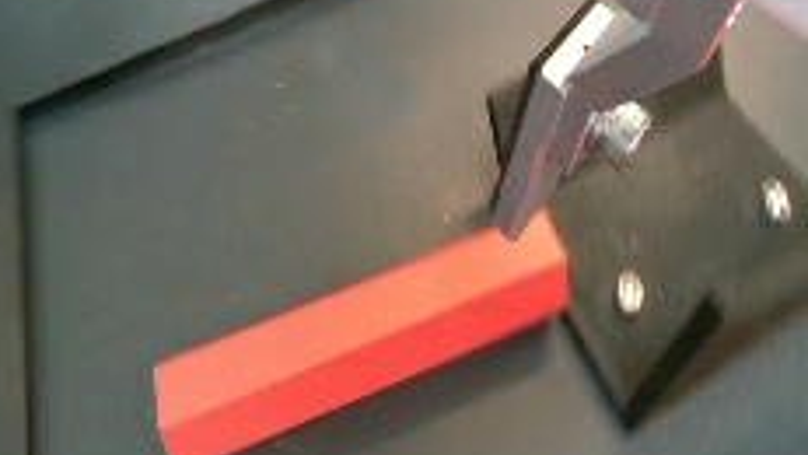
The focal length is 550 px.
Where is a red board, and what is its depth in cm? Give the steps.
Location: (225, 397)
Endpoints: (158, 425), (563, 252)
Span in the image = √((563 − 158)² + (425 − 252)²) = 440 px
Physical span ≈ 14.9 cm
Distance from the camera = focal length × physical span ÷ span in the image = 550 × 14.9 ÷ 440 = 18.6 cm
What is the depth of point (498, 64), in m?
0.29
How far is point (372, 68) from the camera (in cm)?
29.0
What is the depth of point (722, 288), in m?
0.14
